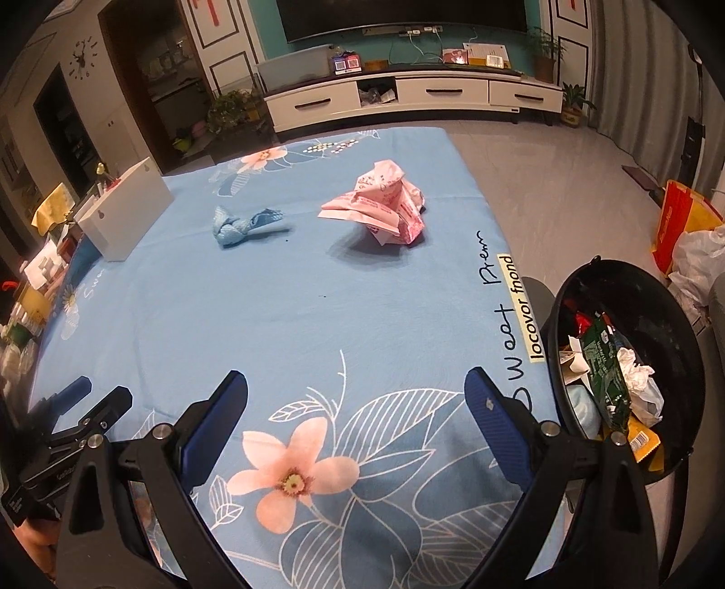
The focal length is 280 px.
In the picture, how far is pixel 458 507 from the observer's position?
0.125 m

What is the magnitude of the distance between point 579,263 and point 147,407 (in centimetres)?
107.4

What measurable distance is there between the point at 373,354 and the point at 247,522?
0.159 meters

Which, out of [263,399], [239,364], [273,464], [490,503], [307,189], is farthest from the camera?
[307,189]

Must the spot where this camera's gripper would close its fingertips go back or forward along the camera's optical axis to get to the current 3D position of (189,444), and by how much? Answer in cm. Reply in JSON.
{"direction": "back", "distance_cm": 6.7}

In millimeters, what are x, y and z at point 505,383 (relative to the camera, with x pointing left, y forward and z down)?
(-102, 167, 61)

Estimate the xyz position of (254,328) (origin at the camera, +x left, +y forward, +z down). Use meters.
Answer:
(0.092, 0.235, 0.030)

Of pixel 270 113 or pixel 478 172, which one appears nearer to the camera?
pixel 478 172

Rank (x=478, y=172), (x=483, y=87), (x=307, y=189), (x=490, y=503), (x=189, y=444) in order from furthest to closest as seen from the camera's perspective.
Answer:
1. (x=483, y=87)
2. (x=478, y=172)
3. (x=307, y=189)
4. (x=490, y=503)
5. (x=189, y=444)

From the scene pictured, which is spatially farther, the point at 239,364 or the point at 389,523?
the point at 239,364

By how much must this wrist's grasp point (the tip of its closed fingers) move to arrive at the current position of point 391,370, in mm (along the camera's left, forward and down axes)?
(-22, 62, 17)

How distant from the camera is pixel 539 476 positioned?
1.90 inches

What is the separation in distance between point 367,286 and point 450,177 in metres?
0.199

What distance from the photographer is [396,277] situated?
0.241 metres

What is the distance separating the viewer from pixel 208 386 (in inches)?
8.07

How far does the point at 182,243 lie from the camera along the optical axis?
0.351 metres

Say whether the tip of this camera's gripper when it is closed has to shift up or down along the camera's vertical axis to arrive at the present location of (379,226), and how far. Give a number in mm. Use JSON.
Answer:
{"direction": "up", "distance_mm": 93}

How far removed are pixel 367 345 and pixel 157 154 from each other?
302.4 cm

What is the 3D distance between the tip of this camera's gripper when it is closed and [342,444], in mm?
72

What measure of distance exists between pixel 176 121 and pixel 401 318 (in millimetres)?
3585

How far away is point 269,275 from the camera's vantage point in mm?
271

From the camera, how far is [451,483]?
0.446 feet

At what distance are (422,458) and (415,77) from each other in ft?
6.041

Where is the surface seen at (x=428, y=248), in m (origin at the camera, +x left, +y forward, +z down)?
(-0.066, 0.256, -0.044)

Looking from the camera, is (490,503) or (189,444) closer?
(189,444)

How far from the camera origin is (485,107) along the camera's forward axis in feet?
4.506

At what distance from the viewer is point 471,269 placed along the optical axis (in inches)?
9.11
